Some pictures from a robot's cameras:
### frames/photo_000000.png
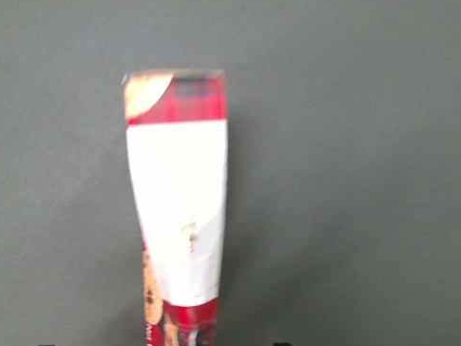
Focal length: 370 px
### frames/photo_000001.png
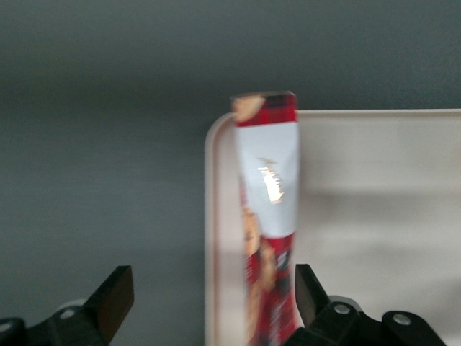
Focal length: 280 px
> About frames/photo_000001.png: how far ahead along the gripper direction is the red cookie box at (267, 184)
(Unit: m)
I'd say 0.011 meters.
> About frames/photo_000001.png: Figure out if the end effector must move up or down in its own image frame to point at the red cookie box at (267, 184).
Move up in the image.
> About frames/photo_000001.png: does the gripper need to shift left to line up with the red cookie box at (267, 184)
no
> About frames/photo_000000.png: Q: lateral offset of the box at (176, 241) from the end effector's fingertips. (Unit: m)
I'd say 0.007 meters to the right.
